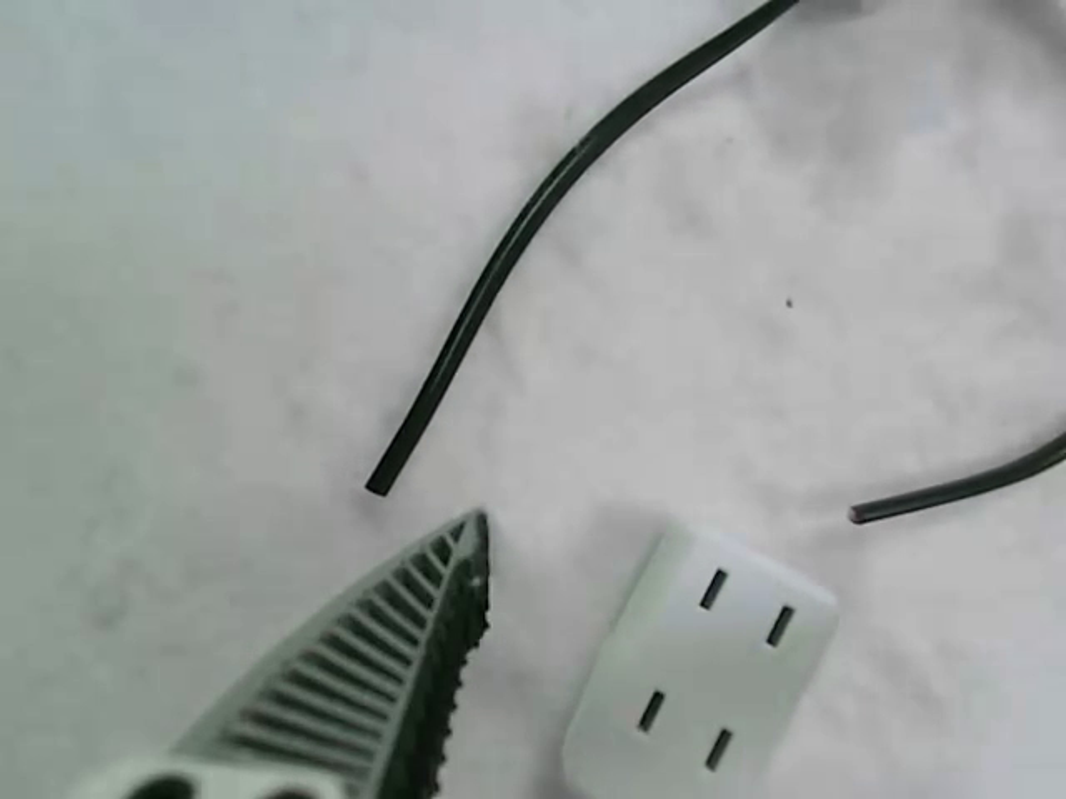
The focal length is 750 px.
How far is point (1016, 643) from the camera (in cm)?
13.3
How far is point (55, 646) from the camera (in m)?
0.139
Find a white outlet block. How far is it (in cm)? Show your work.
Location: (700, 666)
Edges: (604, 642), (783, 732)
Apparent span = sqrt((783 - 604)**2 + (732 - 642)**2) = 200 px
True span ~ 3.5 cm
Distance from the camera = focal length * true span / apparent span = 750 * 3.5 / 200 = 13.1 cm
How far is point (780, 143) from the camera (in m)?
0.133
